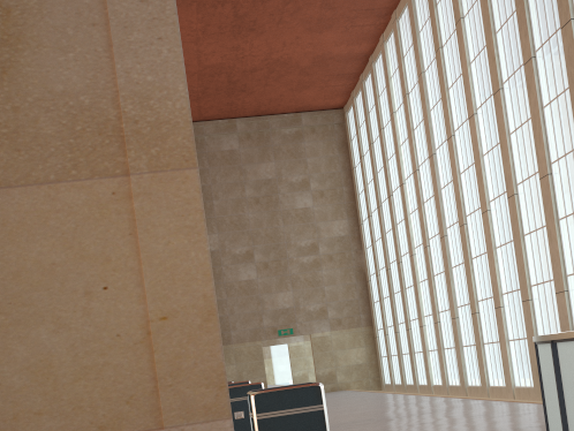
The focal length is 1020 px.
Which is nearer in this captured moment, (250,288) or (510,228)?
(510,228)

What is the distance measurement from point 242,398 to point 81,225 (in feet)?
61.2

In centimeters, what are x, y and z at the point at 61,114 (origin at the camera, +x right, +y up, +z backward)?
(-179, 79, -859)

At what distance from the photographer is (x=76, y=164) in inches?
336

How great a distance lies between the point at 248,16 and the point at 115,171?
128 ft

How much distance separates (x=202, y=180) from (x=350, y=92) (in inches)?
411

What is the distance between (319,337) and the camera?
62371 mm

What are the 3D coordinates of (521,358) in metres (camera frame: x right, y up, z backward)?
(8.08, -4.91, -34.41)

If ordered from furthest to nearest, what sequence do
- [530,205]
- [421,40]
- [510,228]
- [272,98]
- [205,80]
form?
[272,98] > [205,80] > [421,40] > [510,228] > [530,205]

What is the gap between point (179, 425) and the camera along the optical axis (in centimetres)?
823

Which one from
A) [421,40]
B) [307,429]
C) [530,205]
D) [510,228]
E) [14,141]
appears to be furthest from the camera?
[421,40]

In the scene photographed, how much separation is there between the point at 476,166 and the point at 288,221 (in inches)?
1067

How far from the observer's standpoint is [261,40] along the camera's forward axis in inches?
1971

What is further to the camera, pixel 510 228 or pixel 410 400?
pixel 410 400

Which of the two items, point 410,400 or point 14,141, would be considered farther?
point 410,400

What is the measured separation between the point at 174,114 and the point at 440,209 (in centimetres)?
3524

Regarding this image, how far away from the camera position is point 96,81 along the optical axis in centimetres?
865

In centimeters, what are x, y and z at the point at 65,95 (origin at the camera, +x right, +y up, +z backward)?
(-176, 94, -861)

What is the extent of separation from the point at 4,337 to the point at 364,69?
163ft

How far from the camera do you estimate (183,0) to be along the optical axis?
144ft

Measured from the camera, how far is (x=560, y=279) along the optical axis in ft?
97.3

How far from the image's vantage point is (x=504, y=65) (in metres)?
33.5

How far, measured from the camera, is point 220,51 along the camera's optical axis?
50941mm
